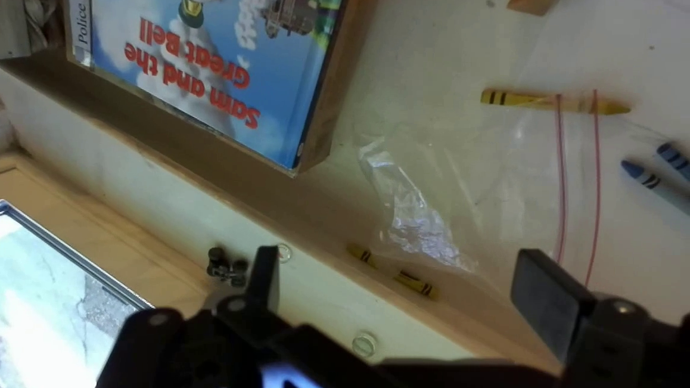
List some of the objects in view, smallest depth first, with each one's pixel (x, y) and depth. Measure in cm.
1. blue crayon: [654, 185], 27.0 cm
2. yellow crayon: [587, 105], 27.2 cm
3. blue book: [249, 72], 30.4 cm
4. clear plastic bag: [465, 201], 33.6 cm
5. black plastic part: [218, 266], 37.3 cm
6. yellow crayon: [423, 288], 38.2 cm

